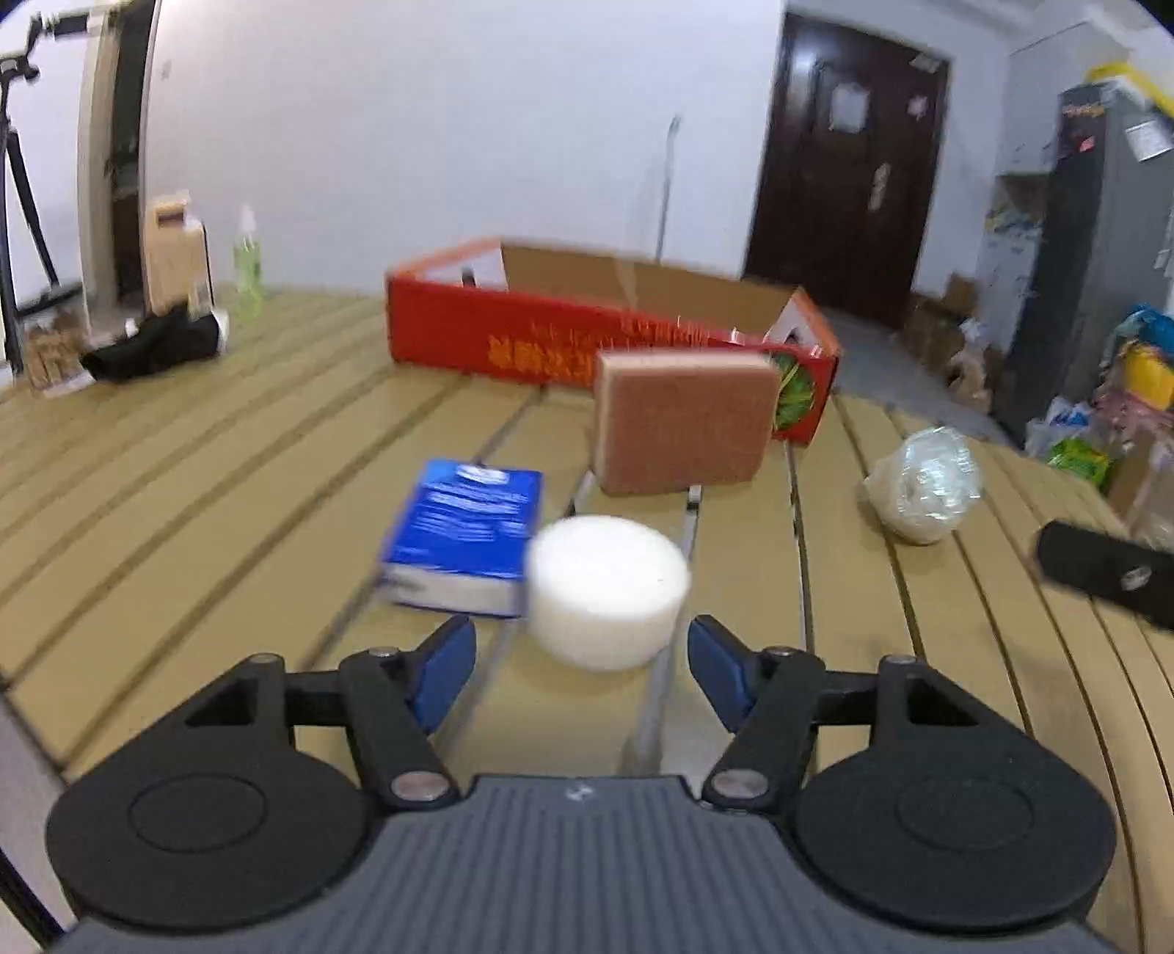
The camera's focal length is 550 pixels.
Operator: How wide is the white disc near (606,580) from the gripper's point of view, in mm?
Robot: 55
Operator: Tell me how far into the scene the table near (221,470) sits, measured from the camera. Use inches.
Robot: 10.3
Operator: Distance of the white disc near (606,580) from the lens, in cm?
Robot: 18.4
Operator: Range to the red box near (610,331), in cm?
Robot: 35.2
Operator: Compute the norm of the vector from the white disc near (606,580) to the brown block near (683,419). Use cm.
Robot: 12.4
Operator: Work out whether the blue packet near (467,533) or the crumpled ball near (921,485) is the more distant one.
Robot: crumpled ball
